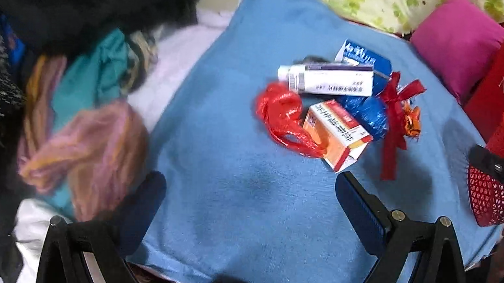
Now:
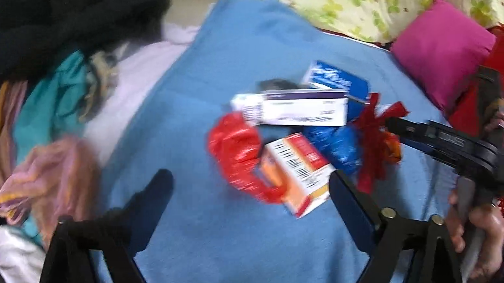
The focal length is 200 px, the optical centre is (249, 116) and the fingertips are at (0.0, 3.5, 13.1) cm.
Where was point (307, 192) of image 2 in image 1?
[345, 145]
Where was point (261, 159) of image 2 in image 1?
[304, 119]
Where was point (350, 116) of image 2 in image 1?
[376, 90]
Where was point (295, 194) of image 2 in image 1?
[335, 148]
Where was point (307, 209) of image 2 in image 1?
[344, 163]
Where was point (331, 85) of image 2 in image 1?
[359, 61]
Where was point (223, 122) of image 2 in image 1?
[268, 89]
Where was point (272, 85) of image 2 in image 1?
[309, 60]
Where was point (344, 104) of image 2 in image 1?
[371, 76]
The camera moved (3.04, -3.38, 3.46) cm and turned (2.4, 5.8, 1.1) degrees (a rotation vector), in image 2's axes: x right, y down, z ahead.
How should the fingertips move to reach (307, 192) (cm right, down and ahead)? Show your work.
Same point in image 1: (345, 145)
Lens distortion: too large to triangulate
Estimated depth ≈ 17.6 cm
Right of the camera ≈ 5.5 cm
Down from the camera ≈ 7.3 cm
Offset = (right, down, depth) − fingertips = (5.5, 7.3, 17.6) − (0.0, 3.5, 13.1) = (5.5, 3.8, 4.5) cm
If I closed now, would that point be between the fingertips? no
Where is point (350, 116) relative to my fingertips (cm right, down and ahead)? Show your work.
Same point in image 1: (376, 90)
Lens distortion: too large to triangulate
Estimated depth ≈ 25.3 cm
Right of the camera ≈ 14.1 cm
Down from the camera ≈ 0.1 cm
Offset = (right, down, depth) − fingertips = (14.1, 0.1, 25.3) − (0.0, 3.5, 13.1) = (14.1, -3.4, 12.2) cm
If I closed now, would that point be between the fingertips? no
